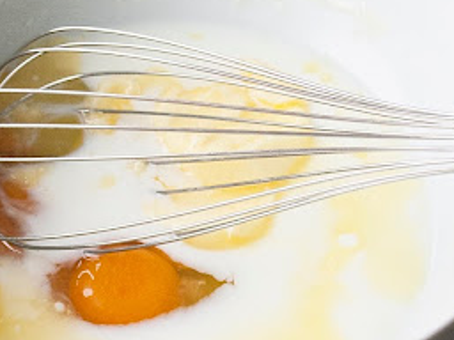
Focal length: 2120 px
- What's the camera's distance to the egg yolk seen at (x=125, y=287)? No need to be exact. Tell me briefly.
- The camera is separated from the egg yolk seen at (x=125, y=287) by 0.75m.
